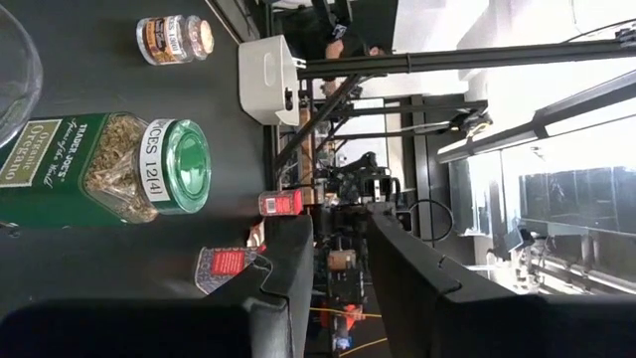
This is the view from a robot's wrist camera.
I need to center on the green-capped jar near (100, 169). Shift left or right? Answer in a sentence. In this image, the green-capped jar near (100, 169) sits on the gripper's left.
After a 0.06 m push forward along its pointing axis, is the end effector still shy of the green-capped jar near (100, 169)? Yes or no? no
